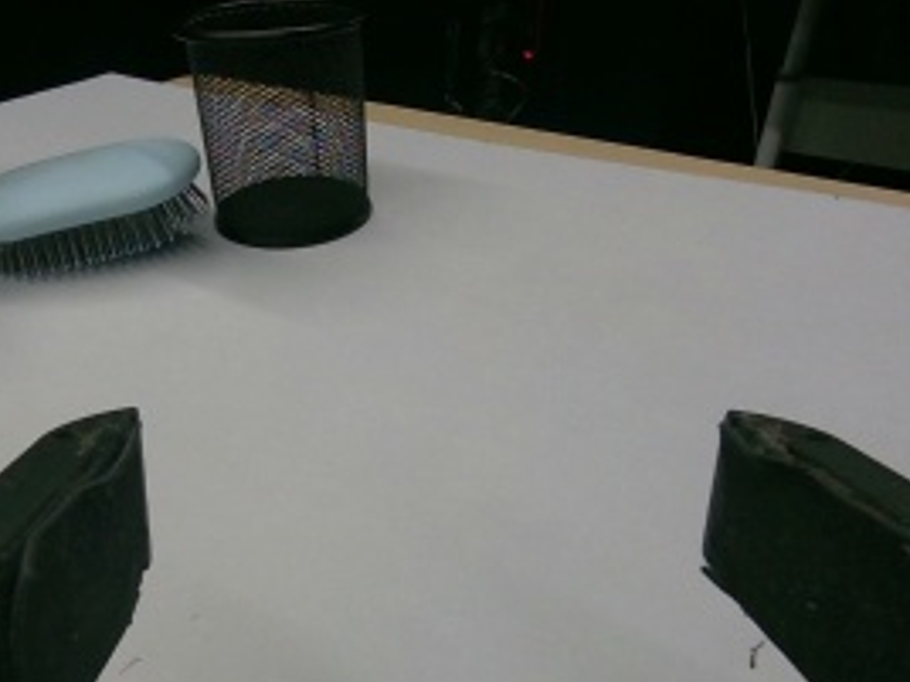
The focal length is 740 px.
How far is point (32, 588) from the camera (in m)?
0.063
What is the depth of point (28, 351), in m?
0.300
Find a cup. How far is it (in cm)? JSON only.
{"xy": [276, 49], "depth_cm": 30.7}
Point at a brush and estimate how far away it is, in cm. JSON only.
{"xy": [86, 208], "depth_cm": 32.3}
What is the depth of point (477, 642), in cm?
18.1
